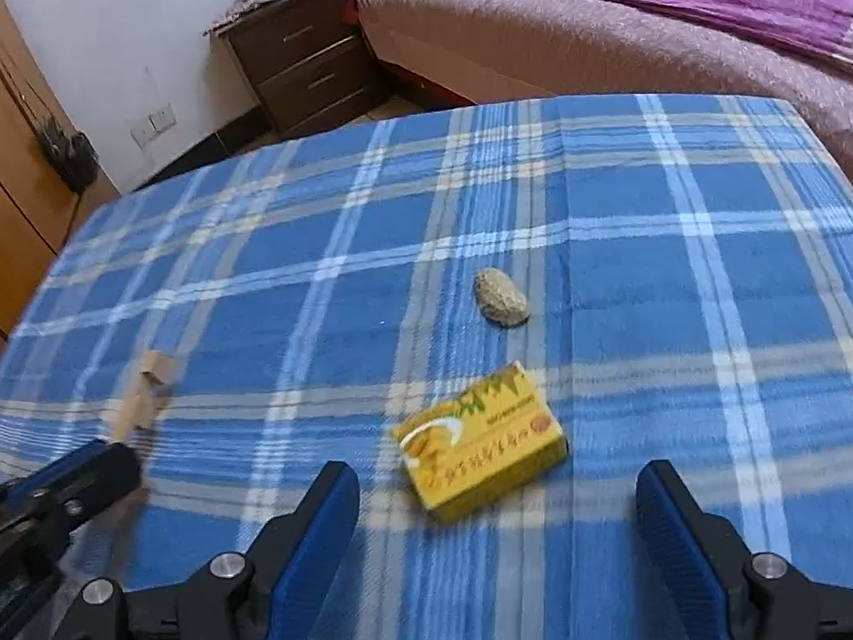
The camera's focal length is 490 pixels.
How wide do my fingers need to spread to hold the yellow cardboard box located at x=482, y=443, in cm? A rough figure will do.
4 cm
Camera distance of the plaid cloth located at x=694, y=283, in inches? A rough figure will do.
6 in
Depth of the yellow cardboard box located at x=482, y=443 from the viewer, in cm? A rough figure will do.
13 cm
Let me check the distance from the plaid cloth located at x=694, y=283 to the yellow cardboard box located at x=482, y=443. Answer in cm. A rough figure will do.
9 cm
